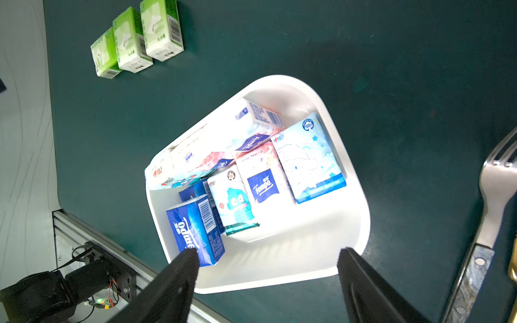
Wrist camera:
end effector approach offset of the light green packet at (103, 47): 0.302 meters
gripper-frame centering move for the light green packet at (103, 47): 0.284 meters left; 0.109 meters up
